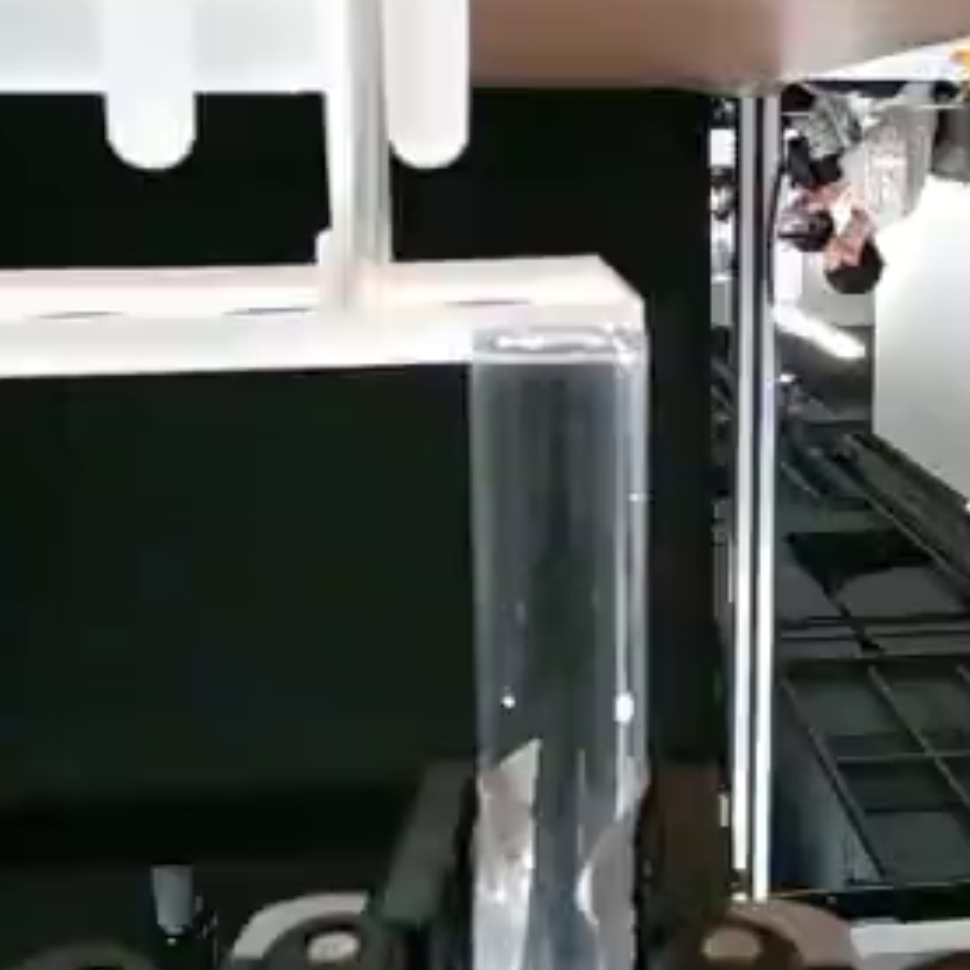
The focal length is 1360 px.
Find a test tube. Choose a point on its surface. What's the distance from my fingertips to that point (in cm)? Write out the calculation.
Where the fingertips would meet: pixel (575, 838), depth ~ 15.6 cm
Test tube: pixel (558, 397), depth ~ 13.3 cm
Forward = object depth - fingertip depth = 13.3 - 15.6 = -2.3 cm
Right of the fingertips ~ 0.0 cm
Down from the fingertips ~ -5.1 cm
Total distance = sqrt(forward**2 + right**2 + down**2) = sqrt((-2.3)**2 + 0.0**2 + (-5.1)**2) = 5.6 cm
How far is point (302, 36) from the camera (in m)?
0.177
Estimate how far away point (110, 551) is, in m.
1.370
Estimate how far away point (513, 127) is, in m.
1.367
